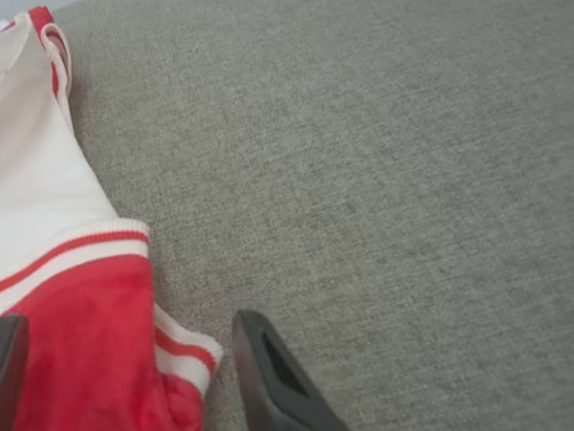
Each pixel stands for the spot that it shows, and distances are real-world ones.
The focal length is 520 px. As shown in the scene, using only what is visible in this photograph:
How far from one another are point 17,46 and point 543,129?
15.6cm

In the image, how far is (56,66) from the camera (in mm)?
181

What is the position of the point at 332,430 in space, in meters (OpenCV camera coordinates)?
(0.007, 0.033, 0.078)

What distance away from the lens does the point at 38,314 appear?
0.104m

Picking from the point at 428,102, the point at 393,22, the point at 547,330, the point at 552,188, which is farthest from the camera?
the point at 393,22

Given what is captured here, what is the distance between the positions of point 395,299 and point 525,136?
6.2cm

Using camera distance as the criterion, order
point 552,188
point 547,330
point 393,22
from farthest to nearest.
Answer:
point 393,22 → point 552,188 → point 547,330

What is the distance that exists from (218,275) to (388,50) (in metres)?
0.103

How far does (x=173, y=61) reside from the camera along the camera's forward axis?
20.8 centimetres

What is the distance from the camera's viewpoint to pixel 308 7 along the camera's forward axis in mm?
225

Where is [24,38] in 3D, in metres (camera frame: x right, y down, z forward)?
(-0.086, -0.060, 0.169)

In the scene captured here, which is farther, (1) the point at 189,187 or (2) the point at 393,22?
(2) the point at 393,22

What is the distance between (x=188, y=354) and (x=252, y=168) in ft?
0.218

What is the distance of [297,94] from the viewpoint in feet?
0.589

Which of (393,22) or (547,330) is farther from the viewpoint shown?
(393,22)

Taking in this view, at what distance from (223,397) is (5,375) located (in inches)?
1.84

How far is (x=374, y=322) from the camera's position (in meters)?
0.118

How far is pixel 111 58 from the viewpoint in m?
0.220

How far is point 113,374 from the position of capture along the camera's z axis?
0.093m

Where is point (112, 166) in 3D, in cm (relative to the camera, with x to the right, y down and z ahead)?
(-5.6, -1.7, 16.5)

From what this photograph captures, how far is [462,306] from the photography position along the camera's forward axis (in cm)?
12.0

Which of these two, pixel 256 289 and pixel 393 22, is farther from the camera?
pixel 393 22

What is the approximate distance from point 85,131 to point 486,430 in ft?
0.498
